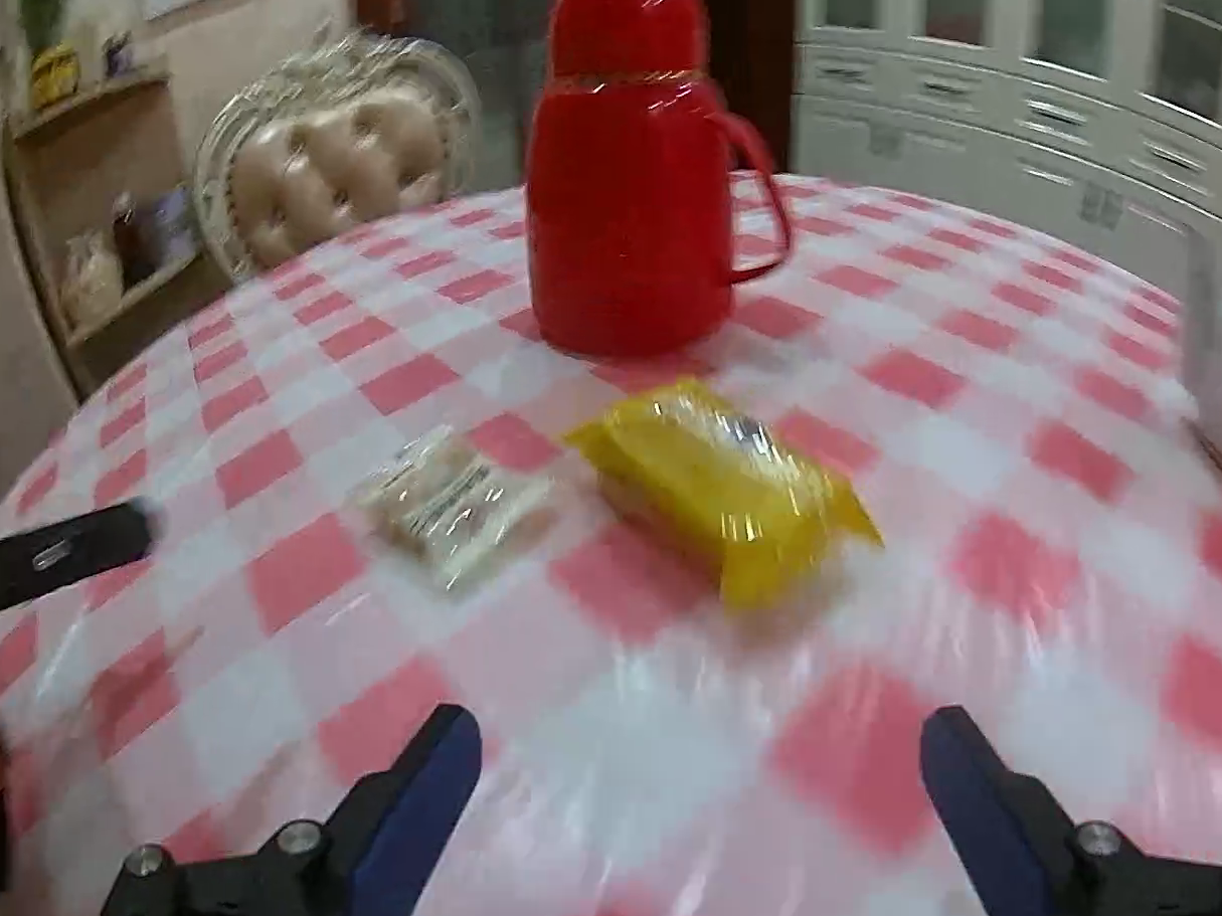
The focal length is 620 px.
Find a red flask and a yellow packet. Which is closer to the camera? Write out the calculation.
Red flask: at (633, 268), depth ≈ 33.7 cm
Yellow packet: at (739, 501), depth ≈ 22.3 cm
Comparison: 22.3 < 33.7
Closer: yellow packet
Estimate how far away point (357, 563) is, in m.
0.247
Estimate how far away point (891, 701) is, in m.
0.203
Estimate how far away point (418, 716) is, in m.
0.196
